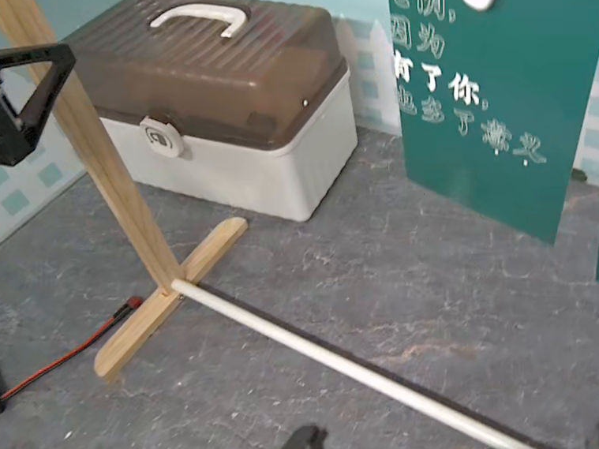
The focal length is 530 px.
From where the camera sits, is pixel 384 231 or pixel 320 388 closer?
pixel 320 388

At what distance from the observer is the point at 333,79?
69.7 centimetres

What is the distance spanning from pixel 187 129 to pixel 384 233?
269 mm

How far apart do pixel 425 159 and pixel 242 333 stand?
16.79 inches

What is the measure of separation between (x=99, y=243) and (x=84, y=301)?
0.293ft

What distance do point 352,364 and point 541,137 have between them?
398 mm

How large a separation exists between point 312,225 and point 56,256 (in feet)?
1.108

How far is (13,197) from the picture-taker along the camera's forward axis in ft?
3.131

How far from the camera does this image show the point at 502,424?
50.2cm

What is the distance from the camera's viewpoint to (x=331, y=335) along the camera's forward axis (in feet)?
2.039

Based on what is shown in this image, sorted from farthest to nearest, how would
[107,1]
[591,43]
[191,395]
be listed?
[107,1], [191,395], [591,43]

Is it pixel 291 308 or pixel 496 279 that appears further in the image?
pixel 291 308

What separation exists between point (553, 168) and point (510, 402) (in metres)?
0.360

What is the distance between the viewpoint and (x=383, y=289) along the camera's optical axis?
640 millimetres

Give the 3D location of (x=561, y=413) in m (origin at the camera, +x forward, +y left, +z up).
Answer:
(0.489, -0.255, -0.174)

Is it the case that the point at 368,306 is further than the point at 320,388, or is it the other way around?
the point at 368,306

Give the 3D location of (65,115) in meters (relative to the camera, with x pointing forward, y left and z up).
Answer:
(0.525, 0.191, 0.091)

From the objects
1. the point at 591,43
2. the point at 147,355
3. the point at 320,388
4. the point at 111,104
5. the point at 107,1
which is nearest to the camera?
the point at 591,43

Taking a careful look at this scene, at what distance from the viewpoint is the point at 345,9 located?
770mm

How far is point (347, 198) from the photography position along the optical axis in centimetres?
75.3

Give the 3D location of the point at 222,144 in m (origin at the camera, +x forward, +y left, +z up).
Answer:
(0.679, 0.083, 0.093)

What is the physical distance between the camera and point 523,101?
0.679ft

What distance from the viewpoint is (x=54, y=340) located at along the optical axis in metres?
0.728
